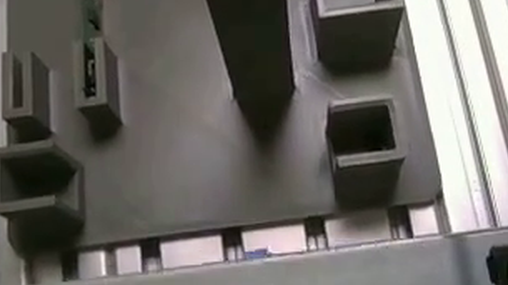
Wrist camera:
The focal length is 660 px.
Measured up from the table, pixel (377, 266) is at 17.3 centimetres.
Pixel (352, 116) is 3.8 centimetres above the table.
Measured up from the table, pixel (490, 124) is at 0.0 centimetres.
